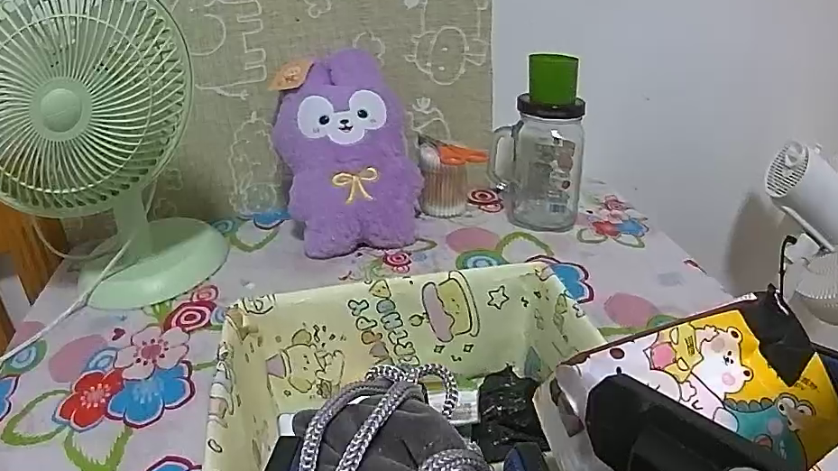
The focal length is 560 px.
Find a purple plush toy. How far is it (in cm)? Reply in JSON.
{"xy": [347, 165], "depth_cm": 52.7}
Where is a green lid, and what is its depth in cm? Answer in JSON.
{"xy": [554, 79], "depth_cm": 50.6}
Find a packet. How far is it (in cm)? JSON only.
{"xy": [731, 383], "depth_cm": 11.7}
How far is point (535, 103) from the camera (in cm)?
52.4
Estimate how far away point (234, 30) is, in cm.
54.0
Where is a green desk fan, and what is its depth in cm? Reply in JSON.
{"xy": [71, 128], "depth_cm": 35.6}
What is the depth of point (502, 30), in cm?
59.1
